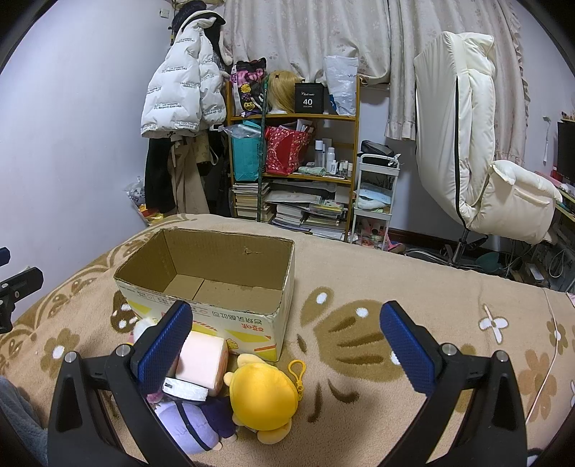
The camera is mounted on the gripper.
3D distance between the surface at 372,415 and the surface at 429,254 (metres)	1.06
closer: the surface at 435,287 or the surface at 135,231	surface at 435,287
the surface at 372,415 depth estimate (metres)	0.19
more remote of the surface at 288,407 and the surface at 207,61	surface at 207,61
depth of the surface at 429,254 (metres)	1.01
